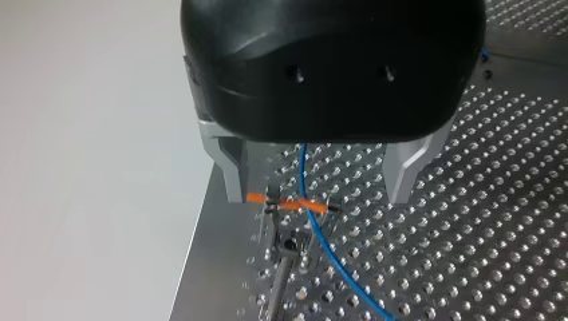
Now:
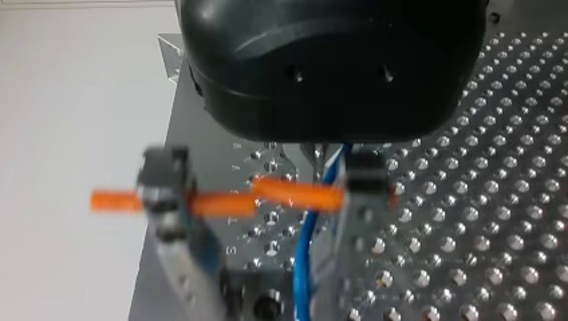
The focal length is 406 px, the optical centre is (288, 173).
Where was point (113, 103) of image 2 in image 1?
[186, 93]
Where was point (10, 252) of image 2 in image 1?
[114, 190]
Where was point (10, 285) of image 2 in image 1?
[114, 212]
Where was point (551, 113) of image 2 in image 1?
[504, 160]
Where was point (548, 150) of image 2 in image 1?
[493, 188]
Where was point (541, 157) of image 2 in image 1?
[486, 192]
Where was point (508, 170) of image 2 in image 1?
[458, 197]
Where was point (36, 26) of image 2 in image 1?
[130, 14]
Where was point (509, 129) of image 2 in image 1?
[470, 167]
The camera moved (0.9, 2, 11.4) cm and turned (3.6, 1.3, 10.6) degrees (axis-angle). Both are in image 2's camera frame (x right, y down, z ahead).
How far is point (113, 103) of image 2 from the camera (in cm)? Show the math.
Same point in image 1: (186, 93)
Lens distortion: small
Without the rotation = (186, 93) rotated by (-3.6, -1.3, -10.6) degrees = (167, 139)
Parallax in x = 167 − 113 = 54 px
Pixels from centre = 167 − 288 = -121 px
Depth = (focal length × move right − pixels from centre × move ahead) / parallax = (406 × 0.9 − (-121) × 11.4) / 54 = (365.4 − (-1379.4)) / 54 = 1744.8 / 54 = 32.3 cm
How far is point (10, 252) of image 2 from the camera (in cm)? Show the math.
Same point in image 1: (114, 190)
Lens distortion: small
Without the rotation = (114, 190) rotated by (-3.6, -1.3, -10.6) degrees = (110, 249)
Parallax in x = 110 − 10 = 100 px
Pixels from centre = 110 − 288 = -178 px
Depth = (focal length × move right − pixels from centre × move ahead) / parallax = (406 × 0.9 − (-178) × 11.4) / 100 = (365.4 − (-2029.2)) / 100 = 2394.6 / 100 = 23.9 cm
